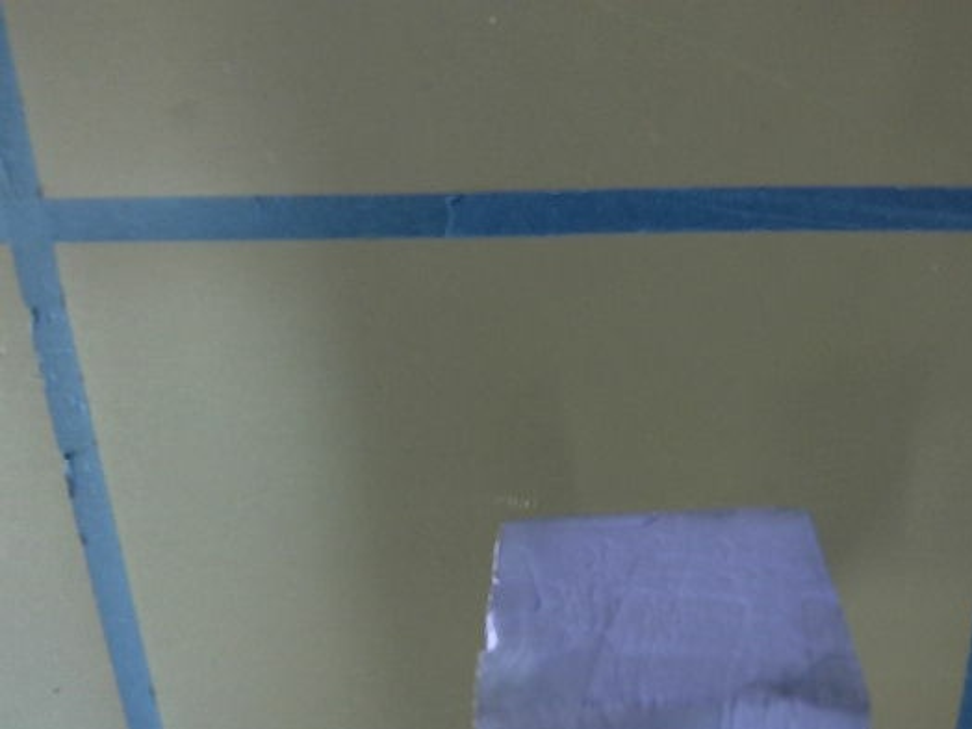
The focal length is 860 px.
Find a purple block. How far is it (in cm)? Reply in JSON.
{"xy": [674, 705], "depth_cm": 12.9}
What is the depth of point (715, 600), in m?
0.151
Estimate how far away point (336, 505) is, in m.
0.223
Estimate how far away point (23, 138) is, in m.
0.190
